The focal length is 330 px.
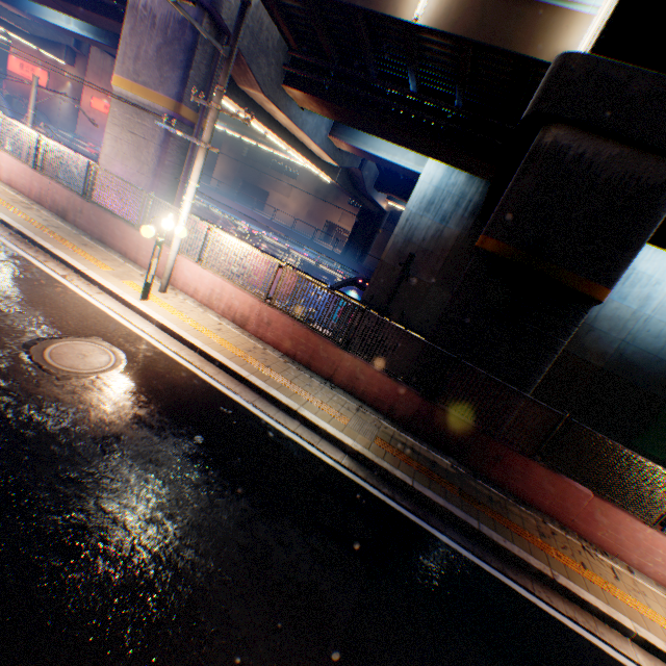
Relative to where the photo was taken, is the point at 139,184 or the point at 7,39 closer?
the point at 139,184

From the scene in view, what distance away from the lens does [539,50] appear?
8195 mm

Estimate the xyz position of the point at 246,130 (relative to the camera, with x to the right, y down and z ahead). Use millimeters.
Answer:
(-8538, -19887, 32719)

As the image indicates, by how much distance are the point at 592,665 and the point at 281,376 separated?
714 centimetres

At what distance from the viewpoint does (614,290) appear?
15562 mm

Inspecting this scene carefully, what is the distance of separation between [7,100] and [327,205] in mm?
38041

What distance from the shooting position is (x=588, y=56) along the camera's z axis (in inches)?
286

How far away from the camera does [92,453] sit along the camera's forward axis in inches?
177

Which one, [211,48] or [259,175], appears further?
[259,175]

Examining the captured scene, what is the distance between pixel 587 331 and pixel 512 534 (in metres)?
13.7

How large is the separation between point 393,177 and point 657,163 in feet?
77.6

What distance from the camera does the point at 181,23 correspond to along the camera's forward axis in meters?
10.6

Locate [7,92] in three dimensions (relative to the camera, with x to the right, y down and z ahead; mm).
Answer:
(-34302, -25411, 35125)

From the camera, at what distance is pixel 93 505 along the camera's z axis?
3926 millimetres

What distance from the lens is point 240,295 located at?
9484 mm

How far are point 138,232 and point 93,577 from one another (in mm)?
9764

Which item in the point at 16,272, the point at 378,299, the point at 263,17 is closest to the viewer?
the point at 16,272

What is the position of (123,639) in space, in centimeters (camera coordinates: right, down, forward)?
(-190, 278, 302)

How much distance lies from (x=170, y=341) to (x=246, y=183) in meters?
59.4

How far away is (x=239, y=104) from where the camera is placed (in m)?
14.4

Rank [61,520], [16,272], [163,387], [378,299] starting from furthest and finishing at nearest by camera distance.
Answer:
[378,299] → [16,272] → [163,387] → [61,520]

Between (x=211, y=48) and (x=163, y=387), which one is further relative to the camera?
(x=211, y=48)

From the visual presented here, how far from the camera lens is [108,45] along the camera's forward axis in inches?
916
